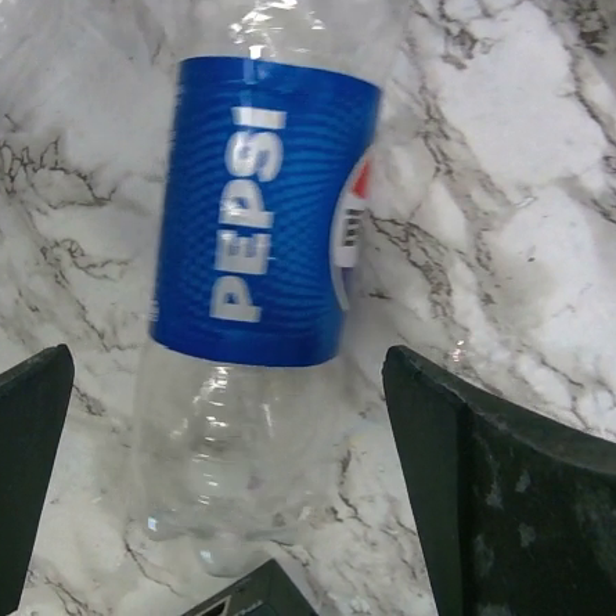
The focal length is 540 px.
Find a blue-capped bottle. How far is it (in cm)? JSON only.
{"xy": [290, 35], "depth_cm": 18.2}
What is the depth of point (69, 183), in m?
0.201
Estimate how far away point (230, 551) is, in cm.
21.2
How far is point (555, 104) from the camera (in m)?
0.173
